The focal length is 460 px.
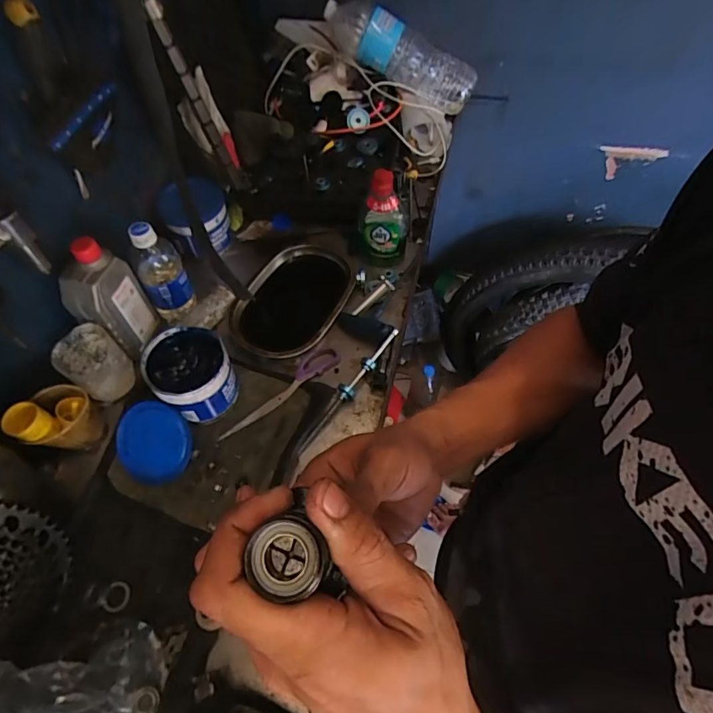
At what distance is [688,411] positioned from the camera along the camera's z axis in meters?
0.21

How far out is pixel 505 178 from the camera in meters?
1.09

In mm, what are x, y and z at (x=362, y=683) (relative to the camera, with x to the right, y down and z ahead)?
(2, 114, 160)

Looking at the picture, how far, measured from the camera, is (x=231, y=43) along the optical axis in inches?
33.11

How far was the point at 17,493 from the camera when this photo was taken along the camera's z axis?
0.46 meters

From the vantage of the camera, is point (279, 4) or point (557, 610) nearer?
point (557, 610)

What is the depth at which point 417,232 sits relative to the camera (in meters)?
0.79

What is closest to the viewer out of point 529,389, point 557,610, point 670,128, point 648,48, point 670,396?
point 670,396

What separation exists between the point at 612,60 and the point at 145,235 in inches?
35.06

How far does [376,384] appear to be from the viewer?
622 millimetres

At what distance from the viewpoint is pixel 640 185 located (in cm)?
104.8

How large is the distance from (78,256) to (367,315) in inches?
15.03

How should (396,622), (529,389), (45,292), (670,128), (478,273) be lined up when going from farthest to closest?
1. (478,273)
2. (670,128)
3. (45,292)
4. (529,389)
5. (396,622)

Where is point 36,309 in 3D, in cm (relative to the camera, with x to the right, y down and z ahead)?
(-39.3, -5.8, 56.6)

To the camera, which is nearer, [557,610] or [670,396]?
[670,396]

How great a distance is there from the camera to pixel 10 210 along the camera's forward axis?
48.1 cm

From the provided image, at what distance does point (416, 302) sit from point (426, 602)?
1.11 meters

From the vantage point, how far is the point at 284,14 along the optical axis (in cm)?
89.5

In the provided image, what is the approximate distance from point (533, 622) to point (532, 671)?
3.6 centimetres

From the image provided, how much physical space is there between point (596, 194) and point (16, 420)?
47.29 inches

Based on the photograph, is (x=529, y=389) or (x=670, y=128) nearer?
(x=529, y=389)

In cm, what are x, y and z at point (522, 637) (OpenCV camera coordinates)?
(13.1, 22.1, 36.2)

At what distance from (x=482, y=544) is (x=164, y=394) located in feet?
1.29
